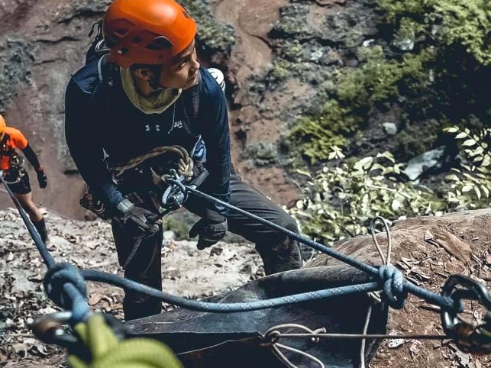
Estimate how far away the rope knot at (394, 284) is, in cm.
222.5
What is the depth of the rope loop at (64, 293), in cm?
164.0
